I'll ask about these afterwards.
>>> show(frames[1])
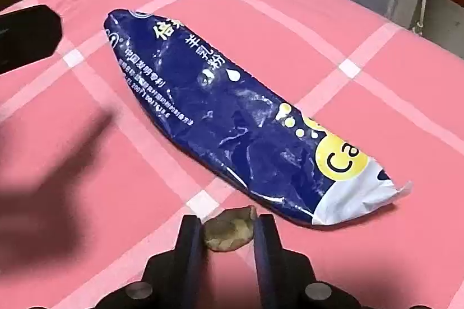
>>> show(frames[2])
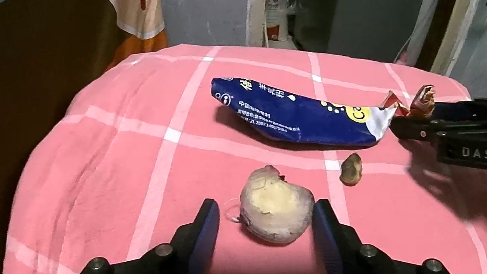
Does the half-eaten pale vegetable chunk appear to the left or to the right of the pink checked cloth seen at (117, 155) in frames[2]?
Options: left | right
right
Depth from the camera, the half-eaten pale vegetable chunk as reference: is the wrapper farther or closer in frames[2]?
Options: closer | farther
farther
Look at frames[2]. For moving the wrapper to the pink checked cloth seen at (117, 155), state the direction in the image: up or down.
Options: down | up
down
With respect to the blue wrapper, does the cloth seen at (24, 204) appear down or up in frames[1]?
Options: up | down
down
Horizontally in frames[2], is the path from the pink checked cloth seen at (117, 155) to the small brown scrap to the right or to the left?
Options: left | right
right
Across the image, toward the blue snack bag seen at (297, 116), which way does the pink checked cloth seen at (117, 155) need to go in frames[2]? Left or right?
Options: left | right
right
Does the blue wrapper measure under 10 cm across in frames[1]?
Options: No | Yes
Yes
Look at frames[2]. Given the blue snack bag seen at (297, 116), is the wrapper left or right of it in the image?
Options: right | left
right
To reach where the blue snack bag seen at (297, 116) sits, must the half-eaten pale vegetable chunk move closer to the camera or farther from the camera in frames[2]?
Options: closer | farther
farther
